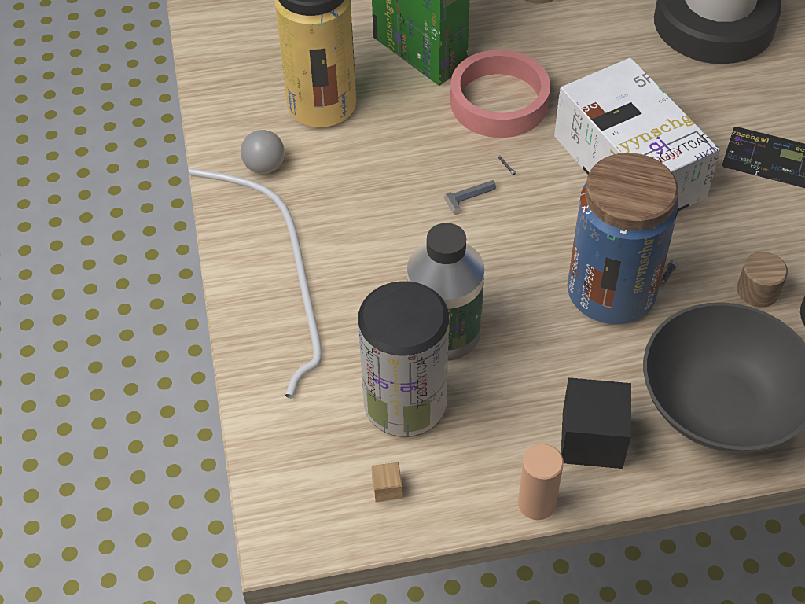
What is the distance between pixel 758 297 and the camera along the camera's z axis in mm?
1060

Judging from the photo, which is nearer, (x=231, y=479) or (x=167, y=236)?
(x=231, y=479)

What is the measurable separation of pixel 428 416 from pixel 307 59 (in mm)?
350

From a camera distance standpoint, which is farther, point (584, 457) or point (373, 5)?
point (373, 5)

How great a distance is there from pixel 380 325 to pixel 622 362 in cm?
23.4

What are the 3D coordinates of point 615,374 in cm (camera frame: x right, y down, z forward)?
(17.2, 5.9, 103.3)

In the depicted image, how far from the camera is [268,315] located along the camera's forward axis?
107.2 centimetres

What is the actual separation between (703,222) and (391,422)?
35.0cm

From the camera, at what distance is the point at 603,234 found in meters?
0.97

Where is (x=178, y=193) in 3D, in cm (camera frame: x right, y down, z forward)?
(-34.4, -16.6, 196.6)

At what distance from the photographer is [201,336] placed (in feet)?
5.93

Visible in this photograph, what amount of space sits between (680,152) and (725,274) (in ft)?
0.36

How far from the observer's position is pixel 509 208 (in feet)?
3.74

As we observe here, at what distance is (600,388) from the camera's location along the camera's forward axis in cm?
96.9

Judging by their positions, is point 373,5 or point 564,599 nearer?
point 373,5

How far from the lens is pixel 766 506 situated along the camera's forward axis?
3.235 feet

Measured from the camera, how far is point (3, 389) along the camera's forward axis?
5.767 feet
